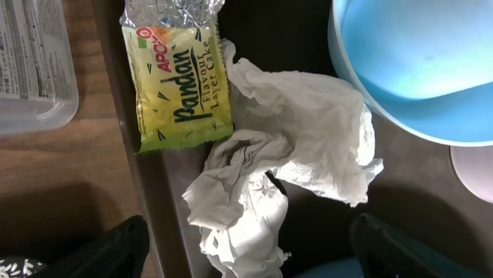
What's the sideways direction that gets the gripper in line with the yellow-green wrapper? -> Left.
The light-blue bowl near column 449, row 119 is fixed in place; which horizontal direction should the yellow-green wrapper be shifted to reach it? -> Right.
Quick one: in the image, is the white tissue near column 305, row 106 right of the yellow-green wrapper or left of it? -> Right.
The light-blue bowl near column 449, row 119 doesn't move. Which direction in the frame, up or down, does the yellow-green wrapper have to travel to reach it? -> Down.
